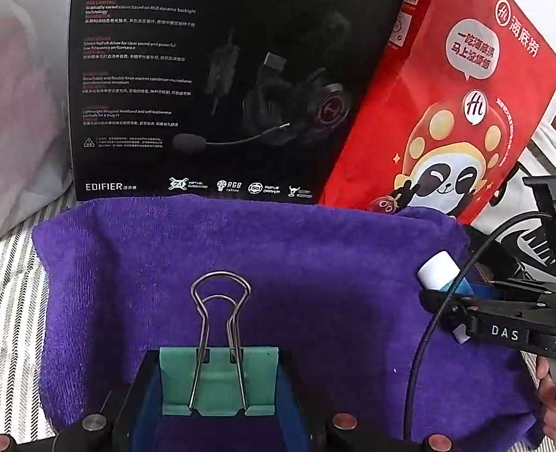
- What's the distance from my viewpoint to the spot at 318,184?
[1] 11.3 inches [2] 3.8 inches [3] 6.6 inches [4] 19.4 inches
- 1
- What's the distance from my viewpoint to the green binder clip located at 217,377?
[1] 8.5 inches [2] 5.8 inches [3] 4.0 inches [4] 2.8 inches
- 3
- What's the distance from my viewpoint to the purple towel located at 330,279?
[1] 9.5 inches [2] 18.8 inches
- 1
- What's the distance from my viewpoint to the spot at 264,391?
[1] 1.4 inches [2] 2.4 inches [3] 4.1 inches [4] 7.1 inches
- 3
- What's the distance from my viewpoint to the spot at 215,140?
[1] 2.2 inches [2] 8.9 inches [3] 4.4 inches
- 2
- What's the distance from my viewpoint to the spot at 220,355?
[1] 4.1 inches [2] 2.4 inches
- 1
